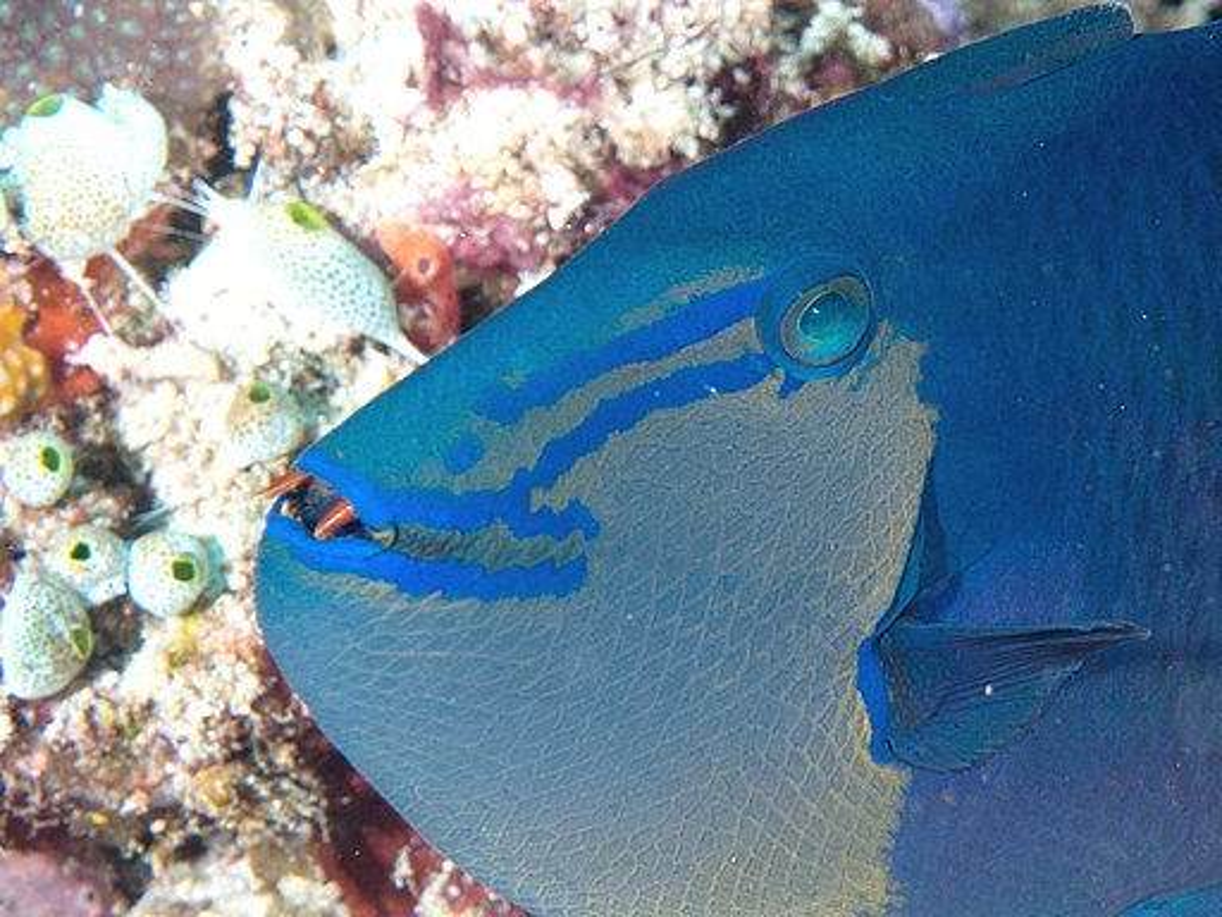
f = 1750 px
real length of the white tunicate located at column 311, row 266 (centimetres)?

Maybe 3.5 centimetres.

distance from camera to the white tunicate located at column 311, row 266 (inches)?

Estimated at 8.6 inches.

